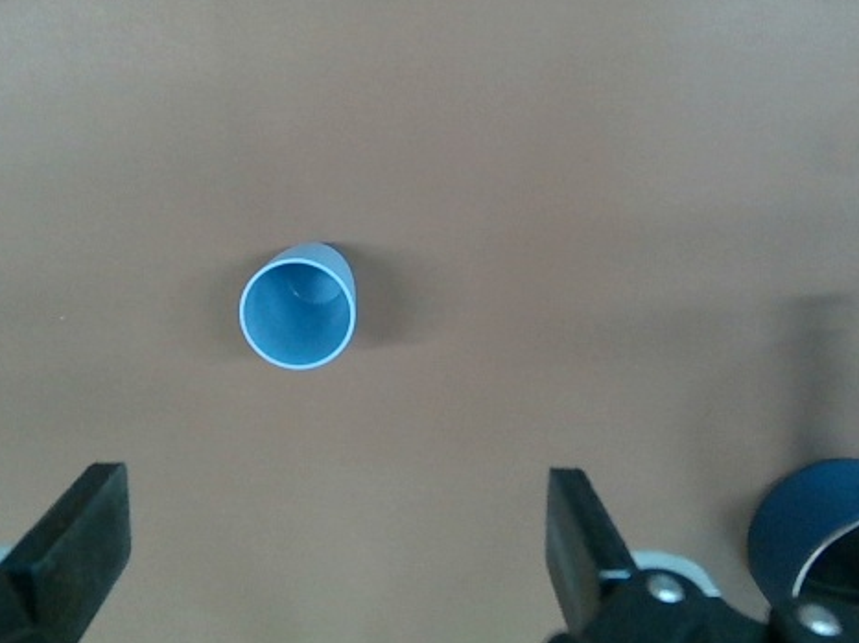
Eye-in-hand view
Robot, is the outermost cup at pixel <299, 306> under 35in from your finger tips? Yes or no? Yes.
